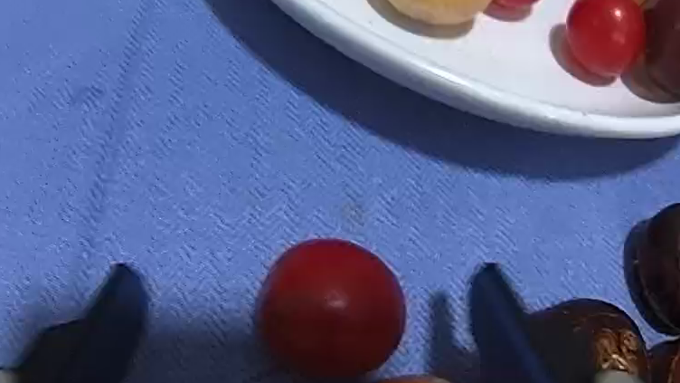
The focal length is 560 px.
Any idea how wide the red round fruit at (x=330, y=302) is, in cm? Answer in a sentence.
Edge to edge, the red round fruit at (x=330, y=302) spans 3.2 cm.
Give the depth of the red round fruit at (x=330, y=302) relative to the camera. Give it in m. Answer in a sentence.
In this image, the depth of the red round fruit at (x=330, y=302) is roughly 0.109 m.
